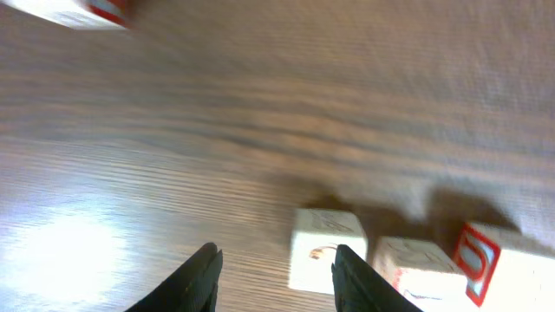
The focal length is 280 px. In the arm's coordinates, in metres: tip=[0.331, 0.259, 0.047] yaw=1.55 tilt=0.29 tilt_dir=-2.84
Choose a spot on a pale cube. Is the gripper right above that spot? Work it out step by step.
Pale cube: pixel (323, 245)
Where the gripper would land: (285, 203)
Offset right in the image ≈ 0.018 m
Offset up in the image ≈ -0.010 m
Image right, in the arm's axes = (cos(yaw), sin(yaw)) = (cos(1.55), sin(1.55)) = (0.021, 1.000)
Image up, in the arm's axes = (-sin(yaw), cos(yaw)) = (-1.000, 0.021)
Move = offset right * image right + offset up * image up = 0.018 * (0.021, 1.000) + (-0.010) * (-1.000, 0.021) = (0.010, 0.018) m
Goal = tip + move = (0.331, 0.259) + (0.010, 0.018) = (0.341, 0.277) m
Distance to move = sqrt(0.010^2 + 0.018^2) = 0.021 m
Lined up (within 0.02 m)? 0.021 >= 0.02, so no
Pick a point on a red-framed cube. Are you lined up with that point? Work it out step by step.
Red-framed cube: pixel (477, 254)
Where the gripper would land: (285, 203)
Offset right in the image ≈ 0.090 m
Offset up in the image ≈ -0.016 m
Image right, in the arm's axes = (cos(yaw), sin(yaw)) = (cos(1.55), sin(1.55)) = (0.021, 1.000)
Image up, in the arm's axes = (-sin(yaw), cos(yaw)) = (-1.000, 0.021)
Move = offset right * image right + offset up * image up = 0.090 * (0.021, 1.000) + (-0.016) * (-1.000, 0.021) = (0.018, 0.090) m
Goal = tip + move = (0.331, 0.259) + (0.018, 0.090) = (0.349, 0.349) m
Distance to move = sqrt(0.018^2 + 0.090^2) = 0.092 m
Lined up (within 0.02 m)? 0.092 >= 0.02, so no
